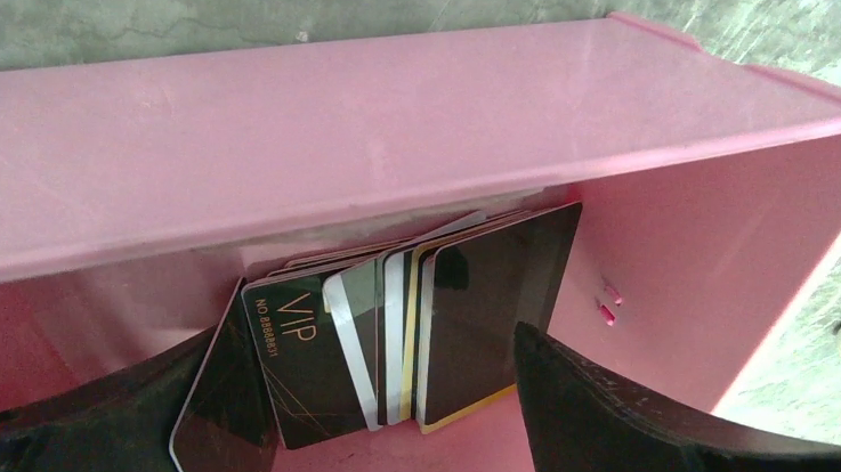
Question: depth relative to the camera, the black VIP card seen at (224, 441) vs the pink box seen at (129, 179): farther or closer?
Answer: Farther.

Question: Would the pink box seen at (129, 179) be to the left of the fingers in this picture? Write 1 for yes and 0 for no.
Answer: 1

Question: From the black VIP card seen at (224, 441), is the pink box seen at (129, 179) down or up in the frame?
Answer: Up.

Question: Which way do you shift the gripper sideways to widen the gap between it and the black VIP card seen at (224, 441)?
Answer: Right.

